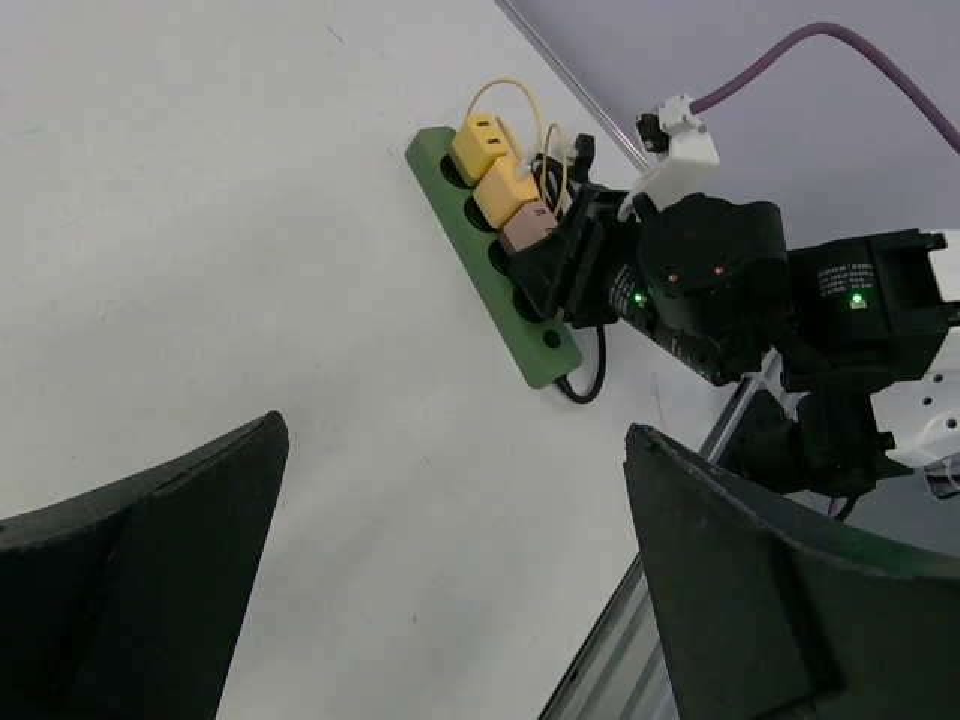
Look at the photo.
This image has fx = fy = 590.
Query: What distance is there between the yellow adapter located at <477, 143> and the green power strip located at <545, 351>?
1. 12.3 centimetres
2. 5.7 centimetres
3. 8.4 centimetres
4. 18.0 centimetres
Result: 4
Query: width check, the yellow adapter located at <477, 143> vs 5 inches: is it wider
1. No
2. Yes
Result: 1
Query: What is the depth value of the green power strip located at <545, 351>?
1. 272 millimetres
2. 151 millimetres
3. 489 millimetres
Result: 3
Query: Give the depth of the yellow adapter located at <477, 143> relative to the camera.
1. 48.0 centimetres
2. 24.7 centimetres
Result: 1
